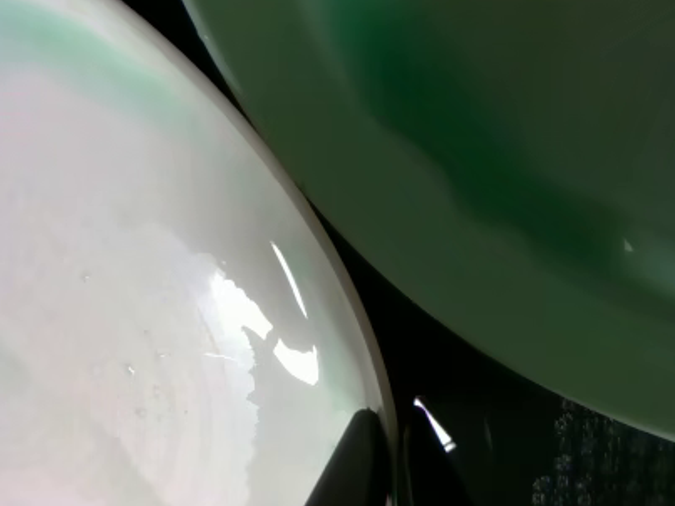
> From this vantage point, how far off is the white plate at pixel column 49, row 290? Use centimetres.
10.7 centimetres.
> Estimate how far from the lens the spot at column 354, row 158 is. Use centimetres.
8.2 centimetres.
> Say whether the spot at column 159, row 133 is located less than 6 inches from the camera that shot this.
Yes.
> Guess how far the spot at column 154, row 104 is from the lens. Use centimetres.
8.9 centimetres.
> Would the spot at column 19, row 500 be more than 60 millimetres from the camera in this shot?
Yes.
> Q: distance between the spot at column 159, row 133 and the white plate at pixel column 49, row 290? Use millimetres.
40 millimetres.
